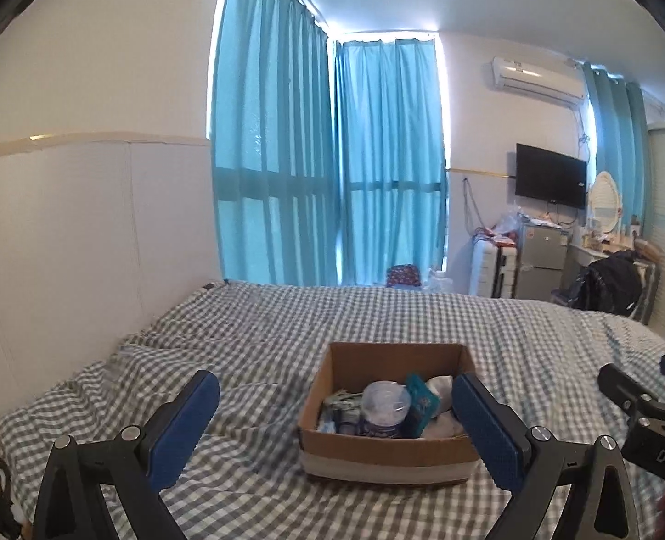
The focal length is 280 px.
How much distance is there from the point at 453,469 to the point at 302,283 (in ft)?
4.953

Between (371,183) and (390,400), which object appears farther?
(371,183)

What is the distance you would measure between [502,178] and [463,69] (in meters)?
0.992

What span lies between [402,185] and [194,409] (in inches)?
93.94

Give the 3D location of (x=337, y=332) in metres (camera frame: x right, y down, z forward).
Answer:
(0.011, 0.133, 0.590)

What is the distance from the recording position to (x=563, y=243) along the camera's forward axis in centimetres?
151.7

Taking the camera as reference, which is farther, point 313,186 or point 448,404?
point 313,186

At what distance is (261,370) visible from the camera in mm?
480

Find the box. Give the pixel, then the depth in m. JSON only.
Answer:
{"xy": [387, 442], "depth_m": 0.232}

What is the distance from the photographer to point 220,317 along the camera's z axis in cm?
66.4

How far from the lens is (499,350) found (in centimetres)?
48.6

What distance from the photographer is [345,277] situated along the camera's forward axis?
251.9 cm

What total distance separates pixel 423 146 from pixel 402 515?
238.5 cm

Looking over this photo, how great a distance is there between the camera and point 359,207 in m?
2.357

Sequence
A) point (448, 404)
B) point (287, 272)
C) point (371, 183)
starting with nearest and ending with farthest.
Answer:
point (448, 404), point (287, 272), point (371, 183)

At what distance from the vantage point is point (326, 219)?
208.3cm

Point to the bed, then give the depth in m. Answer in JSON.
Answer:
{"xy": [263, 507], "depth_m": 0.220}

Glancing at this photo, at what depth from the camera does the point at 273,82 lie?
118.7cm

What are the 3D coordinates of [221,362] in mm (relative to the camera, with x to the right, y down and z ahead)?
(-215, 176, 495)
